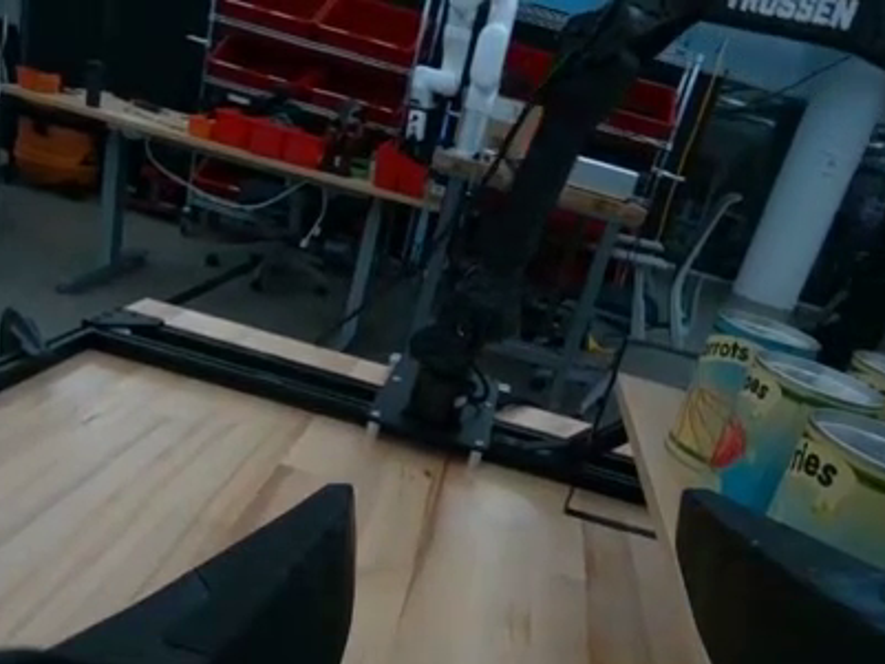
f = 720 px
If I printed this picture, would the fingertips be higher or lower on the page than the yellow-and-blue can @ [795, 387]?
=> lower
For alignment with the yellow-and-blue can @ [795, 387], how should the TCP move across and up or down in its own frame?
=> right 6.0 inches, down 2.4 inches
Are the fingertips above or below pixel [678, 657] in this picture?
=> above
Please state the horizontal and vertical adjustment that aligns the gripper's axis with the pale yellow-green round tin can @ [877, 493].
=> right 6.0 inches, down 3.0 inches
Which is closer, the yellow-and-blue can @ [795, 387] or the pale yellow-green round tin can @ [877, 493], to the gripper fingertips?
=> the pale yellow-green round tin can
